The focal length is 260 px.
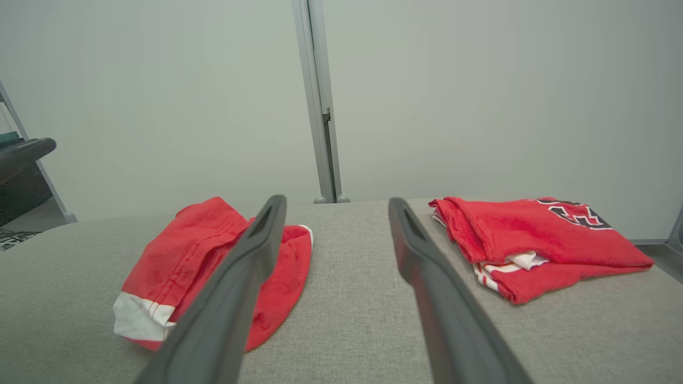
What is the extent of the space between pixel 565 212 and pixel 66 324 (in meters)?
0.61

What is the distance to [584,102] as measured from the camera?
600mm

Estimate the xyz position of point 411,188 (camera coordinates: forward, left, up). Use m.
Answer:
(0.745, -0.206, 0.000)

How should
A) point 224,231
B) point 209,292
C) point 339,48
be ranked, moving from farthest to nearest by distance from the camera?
point 339,48 → point 224,231 → point 209,292

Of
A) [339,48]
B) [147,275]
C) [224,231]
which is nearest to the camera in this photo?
[147,275]

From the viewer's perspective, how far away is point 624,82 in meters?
0.57

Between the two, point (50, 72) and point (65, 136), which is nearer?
point (50, 72)

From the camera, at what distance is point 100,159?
817mm

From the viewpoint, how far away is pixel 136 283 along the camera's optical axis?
21.2 cm

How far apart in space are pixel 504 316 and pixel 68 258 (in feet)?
2.00

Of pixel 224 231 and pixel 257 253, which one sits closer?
pixel 257 253

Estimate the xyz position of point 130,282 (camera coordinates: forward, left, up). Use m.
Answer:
(0.216, 0.177, -0.081)

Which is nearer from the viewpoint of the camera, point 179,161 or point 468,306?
point 468,306

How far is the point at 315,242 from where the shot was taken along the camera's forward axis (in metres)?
0.36

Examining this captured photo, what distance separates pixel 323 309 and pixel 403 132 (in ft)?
1.76

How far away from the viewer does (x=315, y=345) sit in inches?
8.81

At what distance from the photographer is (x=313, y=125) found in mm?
703

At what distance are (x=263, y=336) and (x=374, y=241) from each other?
17.7 centimetres

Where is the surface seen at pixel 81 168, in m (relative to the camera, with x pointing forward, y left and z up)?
(0.842, 0.865, 0.063)

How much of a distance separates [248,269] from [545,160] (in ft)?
2.73

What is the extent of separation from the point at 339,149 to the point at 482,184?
40.7 cm

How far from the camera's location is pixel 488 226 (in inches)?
12.17

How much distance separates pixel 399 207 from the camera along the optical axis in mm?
99
